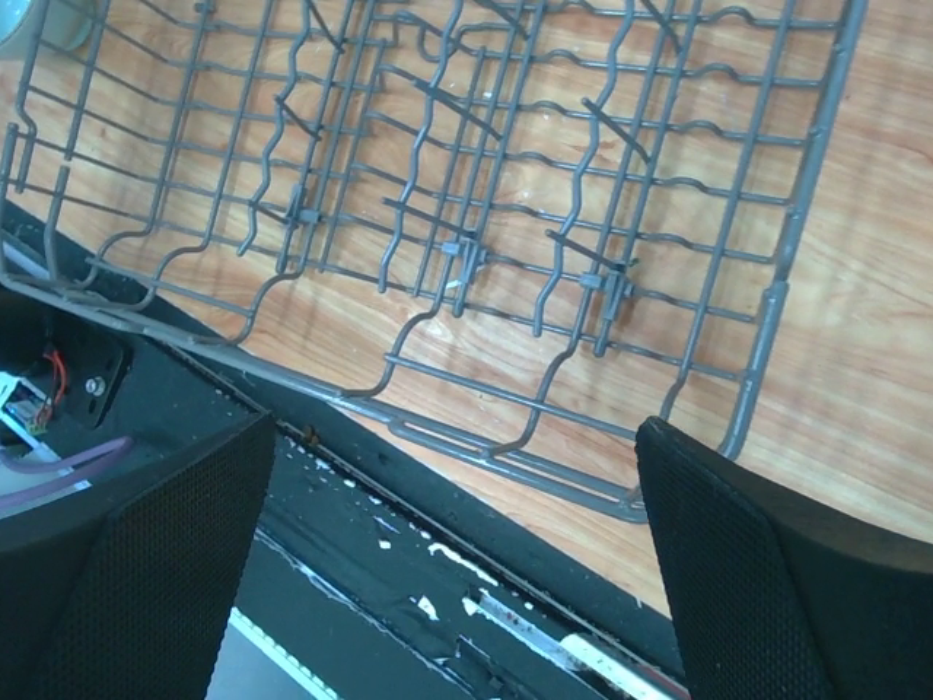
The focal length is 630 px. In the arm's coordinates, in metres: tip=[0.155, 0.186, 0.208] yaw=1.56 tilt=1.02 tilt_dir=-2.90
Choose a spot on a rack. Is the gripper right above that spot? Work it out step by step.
Rack: pixel (494, 175)
Where the gripper would land: (606, 419)
Offset right in the picture ≈ -0.059 m
Offset up in the picture ≈ 0.137 m
Picture right, in the arm's axes = (cos(yaw), sin(yaw)) = (cos(1.56), sin(1.56)) = (0.011, 1.000)
Picture up, in the arm's axes = (-sin(yaw), cos(yaw)) = (-1.000, 0.011)
Move = offset right × picture right + offset up × picture up = -0.059 × (0.011, 1.000) + 0.137 × (-1.000, 0.011) = (-0.138, -0.057) m
Goal = tip + move = (0.155, 0.186) + (-0.138, -0.057) = (0.017, 0.129) m
Distance to move = √((-0.138)² + (-0.057)²) = 0.149 m
Lined up (within 0.02 m)? 0.149 ≥ 0.02, so no
